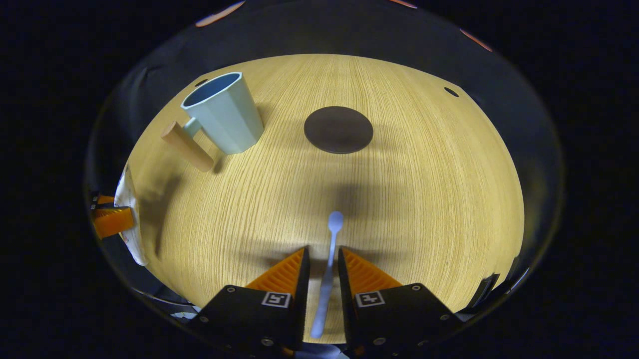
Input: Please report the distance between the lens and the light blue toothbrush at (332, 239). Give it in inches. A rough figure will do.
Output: 5 inches
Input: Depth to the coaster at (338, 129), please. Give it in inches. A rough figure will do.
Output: 7 inches
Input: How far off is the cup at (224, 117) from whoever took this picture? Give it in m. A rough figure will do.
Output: 0.12 metres
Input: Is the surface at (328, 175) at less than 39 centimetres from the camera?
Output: yes
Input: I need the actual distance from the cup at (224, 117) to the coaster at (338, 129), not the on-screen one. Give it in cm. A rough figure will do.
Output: 13 centimetres
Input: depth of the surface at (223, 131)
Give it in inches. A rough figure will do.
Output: 5 inches
